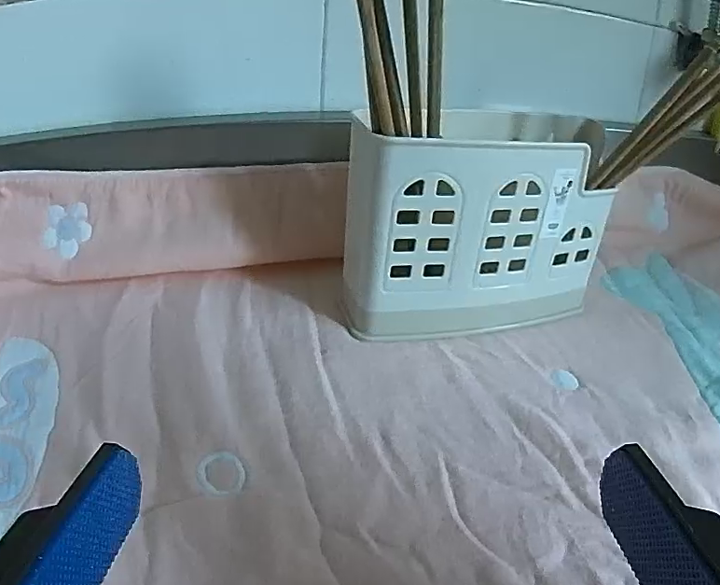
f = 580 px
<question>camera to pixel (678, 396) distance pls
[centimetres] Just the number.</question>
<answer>35.1</answer>
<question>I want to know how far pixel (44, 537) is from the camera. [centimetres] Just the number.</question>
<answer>7.6</answer>
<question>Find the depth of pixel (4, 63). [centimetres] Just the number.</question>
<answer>35.6</answer>
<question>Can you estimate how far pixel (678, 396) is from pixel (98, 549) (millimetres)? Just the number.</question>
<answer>375</answer>
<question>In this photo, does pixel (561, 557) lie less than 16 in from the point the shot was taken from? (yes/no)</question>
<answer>Yes.</answer>
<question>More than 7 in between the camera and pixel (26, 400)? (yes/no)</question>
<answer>Yes.</answer>
